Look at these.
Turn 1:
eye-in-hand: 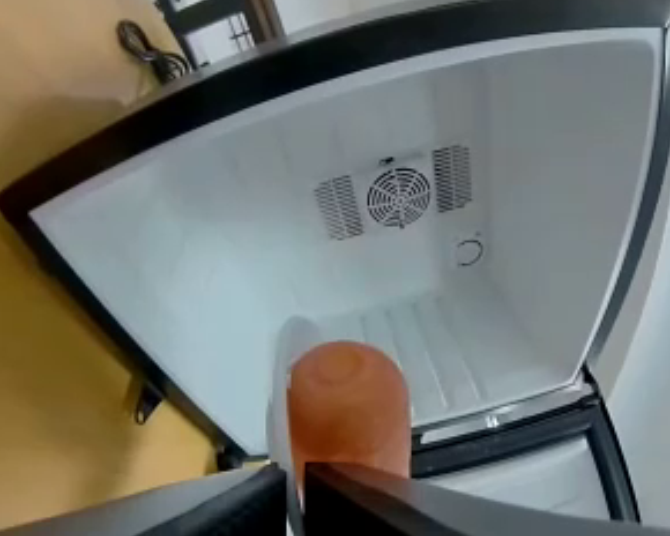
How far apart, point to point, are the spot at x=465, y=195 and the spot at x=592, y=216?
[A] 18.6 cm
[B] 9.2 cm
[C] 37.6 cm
A
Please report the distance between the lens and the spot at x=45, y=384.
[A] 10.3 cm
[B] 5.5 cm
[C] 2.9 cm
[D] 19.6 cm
D
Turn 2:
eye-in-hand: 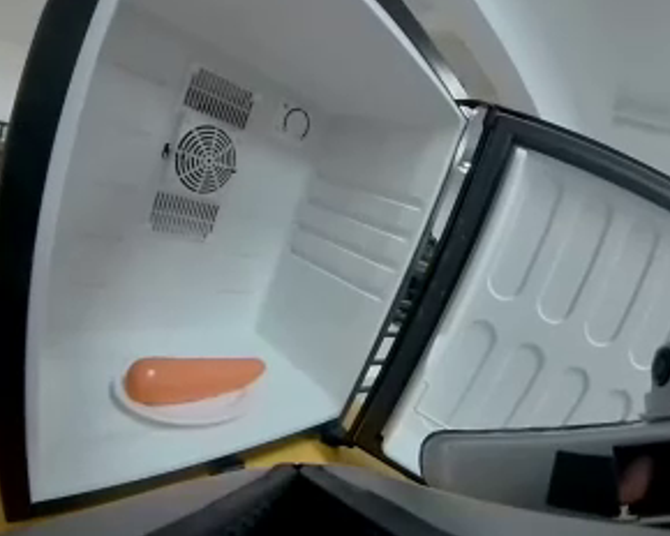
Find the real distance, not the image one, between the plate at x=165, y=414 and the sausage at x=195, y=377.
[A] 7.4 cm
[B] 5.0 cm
B
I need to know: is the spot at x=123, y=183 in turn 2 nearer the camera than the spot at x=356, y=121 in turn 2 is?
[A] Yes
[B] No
A
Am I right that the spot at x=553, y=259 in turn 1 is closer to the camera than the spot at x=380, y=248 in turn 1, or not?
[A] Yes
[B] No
A
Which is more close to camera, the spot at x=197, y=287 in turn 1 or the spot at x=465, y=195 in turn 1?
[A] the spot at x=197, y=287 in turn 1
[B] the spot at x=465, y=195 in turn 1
A
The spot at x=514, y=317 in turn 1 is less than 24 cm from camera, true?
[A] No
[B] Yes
A
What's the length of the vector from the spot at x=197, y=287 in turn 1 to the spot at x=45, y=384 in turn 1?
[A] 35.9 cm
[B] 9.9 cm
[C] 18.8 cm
C
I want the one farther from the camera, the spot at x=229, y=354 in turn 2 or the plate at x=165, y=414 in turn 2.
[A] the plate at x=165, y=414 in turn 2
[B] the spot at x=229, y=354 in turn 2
B
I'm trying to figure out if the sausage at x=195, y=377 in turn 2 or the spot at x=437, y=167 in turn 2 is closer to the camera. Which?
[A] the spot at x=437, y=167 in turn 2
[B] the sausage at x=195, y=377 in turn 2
B
